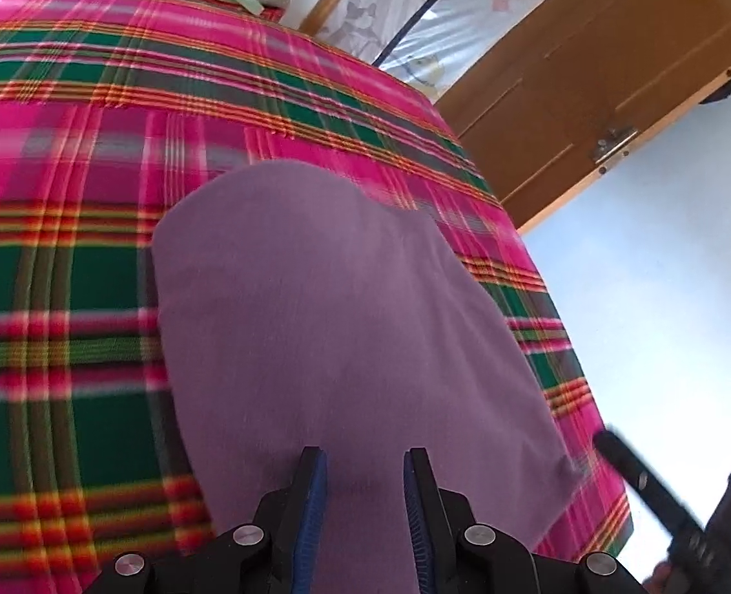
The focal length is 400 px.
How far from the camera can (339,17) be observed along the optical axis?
1.40 meters

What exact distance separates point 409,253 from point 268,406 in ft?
0.45

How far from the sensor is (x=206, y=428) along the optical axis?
0.12 metres

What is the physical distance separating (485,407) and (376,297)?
0.09 m

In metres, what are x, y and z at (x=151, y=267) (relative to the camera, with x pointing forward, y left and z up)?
(0.178, 0.106, 0.018)

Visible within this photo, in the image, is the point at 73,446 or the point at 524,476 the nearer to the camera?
the point at 73,446

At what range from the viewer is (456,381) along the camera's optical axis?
0.20 meters

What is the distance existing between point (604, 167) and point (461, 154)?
727mm

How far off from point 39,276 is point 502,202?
4.462 feet

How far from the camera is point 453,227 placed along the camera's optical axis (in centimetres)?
39.5

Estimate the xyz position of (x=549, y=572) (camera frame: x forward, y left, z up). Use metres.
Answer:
(0.062, -0.039, -0.056)

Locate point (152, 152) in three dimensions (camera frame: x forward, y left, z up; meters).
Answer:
(0.219, 0.135, 0.098)

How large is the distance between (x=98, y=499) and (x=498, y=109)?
1.74m

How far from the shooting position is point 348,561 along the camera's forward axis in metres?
0.11

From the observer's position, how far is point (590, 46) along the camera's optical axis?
3.626ft

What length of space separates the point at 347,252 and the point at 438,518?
118 mm

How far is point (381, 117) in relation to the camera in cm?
46.4

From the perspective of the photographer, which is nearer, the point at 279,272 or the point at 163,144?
the point at 279,272

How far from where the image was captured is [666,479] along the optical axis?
3.085 feet

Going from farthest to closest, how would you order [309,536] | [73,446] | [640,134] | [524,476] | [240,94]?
[640,134] > [240,94] > [524,476] > [73,446] > [309,536]

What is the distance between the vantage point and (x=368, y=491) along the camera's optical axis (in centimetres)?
12.9

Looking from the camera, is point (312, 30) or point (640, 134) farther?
point (312, 30)

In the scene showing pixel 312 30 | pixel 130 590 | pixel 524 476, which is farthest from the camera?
pixel 312 30
